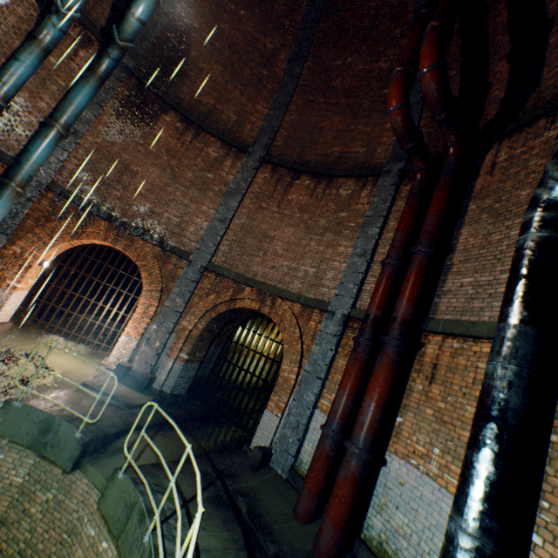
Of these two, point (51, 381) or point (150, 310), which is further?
point (150, 310)

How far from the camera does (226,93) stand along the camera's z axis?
11.4 meters

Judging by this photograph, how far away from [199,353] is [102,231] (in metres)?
5.33

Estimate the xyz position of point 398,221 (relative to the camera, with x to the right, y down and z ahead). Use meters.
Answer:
(3.45, -1.68, 8.09)

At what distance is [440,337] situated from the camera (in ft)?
18.2

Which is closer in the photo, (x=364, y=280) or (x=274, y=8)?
(x=364, y=280)

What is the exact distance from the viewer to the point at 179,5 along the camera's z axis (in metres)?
10.1

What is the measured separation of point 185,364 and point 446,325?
309 inches

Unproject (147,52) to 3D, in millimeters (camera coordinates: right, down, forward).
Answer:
(-4747, -8185, 10094)

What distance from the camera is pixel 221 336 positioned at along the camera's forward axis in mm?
12008

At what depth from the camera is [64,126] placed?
333 inches

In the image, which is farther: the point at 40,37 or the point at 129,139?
the point at 129,139

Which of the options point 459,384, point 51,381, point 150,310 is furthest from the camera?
point 150,310

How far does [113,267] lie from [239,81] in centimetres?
938

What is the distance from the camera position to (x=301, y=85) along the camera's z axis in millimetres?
11398

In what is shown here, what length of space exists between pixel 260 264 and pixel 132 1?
8.23m

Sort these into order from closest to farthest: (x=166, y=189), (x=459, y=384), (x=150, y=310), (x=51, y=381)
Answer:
(x=459, y=384) < (x=51, y=381) < (x=150, y=310) < (x=166, y=189)

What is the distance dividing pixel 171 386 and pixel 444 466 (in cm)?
782

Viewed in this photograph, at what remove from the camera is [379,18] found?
9.97 metres

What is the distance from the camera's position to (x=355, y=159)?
10250mm

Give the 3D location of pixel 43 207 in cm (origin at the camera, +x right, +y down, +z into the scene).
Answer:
(-737, -222, 872)

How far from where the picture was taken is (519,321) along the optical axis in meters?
3.75

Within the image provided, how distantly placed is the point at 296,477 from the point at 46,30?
44.3 ft
